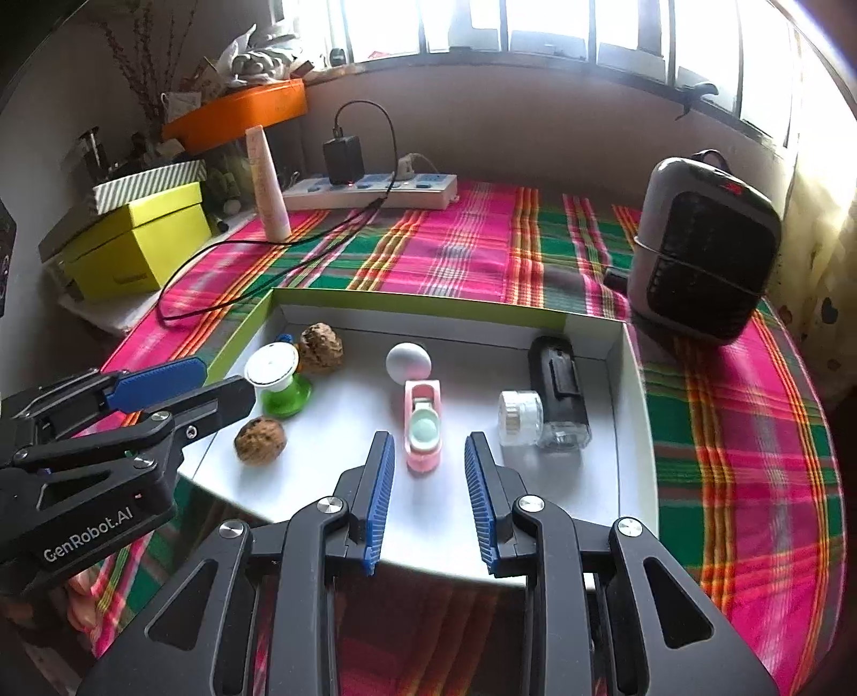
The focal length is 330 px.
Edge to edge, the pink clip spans 1.6 cm.
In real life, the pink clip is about 4.7 cm long.
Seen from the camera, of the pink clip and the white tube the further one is the white tube.
